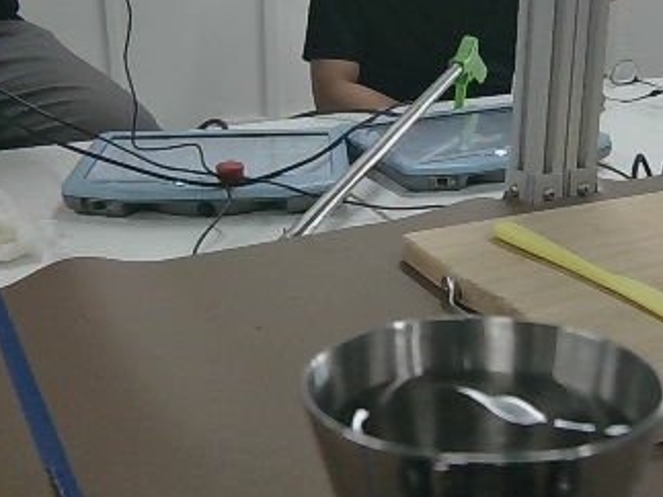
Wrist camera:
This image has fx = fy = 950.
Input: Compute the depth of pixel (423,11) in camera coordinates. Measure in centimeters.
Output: 176.9 centimeters
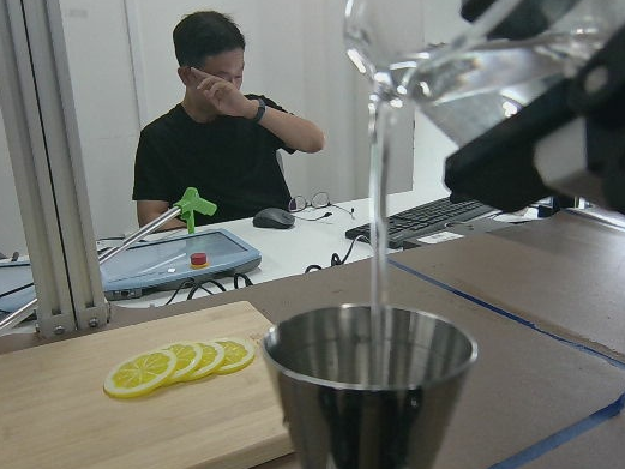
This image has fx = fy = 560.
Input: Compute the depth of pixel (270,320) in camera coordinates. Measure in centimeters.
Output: 59.5 centimeters
